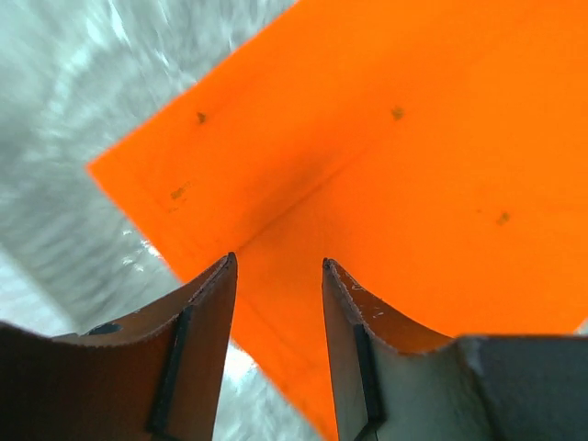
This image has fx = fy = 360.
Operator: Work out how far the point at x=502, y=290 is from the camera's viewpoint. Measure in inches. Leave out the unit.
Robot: 10.9
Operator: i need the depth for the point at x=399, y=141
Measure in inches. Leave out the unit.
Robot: 10.1
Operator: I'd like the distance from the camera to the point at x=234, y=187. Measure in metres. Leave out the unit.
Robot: 0.244
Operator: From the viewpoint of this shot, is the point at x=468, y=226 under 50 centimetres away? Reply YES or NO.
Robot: YES
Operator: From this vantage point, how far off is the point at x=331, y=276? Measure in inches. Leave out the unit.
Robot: 4.8
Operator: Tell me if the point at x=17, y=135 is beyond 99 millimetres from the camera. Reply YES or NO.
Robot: YES
